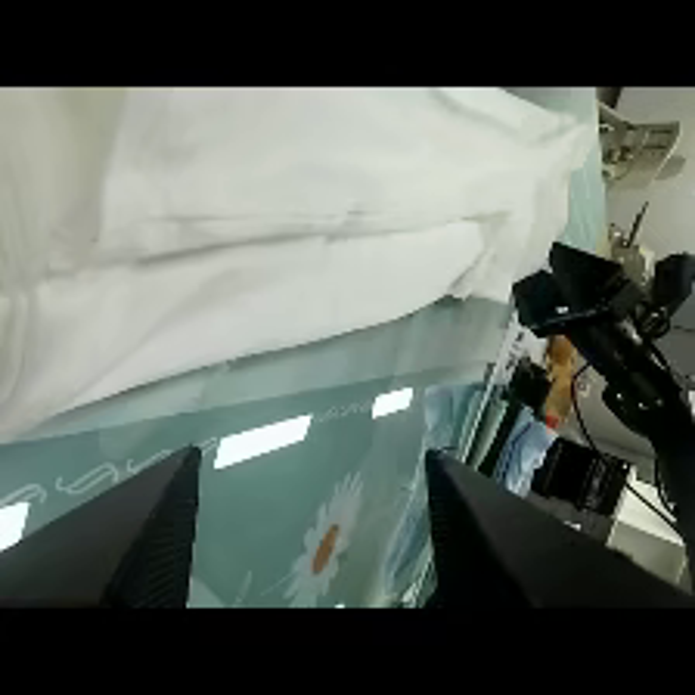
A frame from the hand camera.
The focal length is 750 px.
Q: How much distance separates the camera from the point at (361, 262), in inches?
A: 15.6 inches.
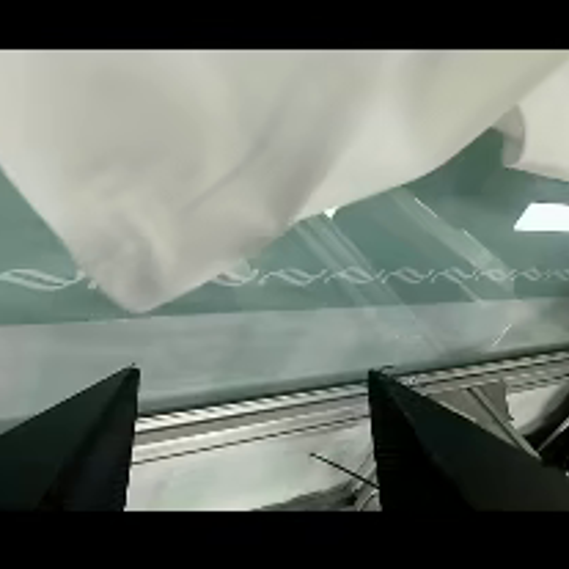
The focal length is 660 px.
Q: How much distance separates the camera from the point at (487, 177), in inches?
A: 11.8 inches.
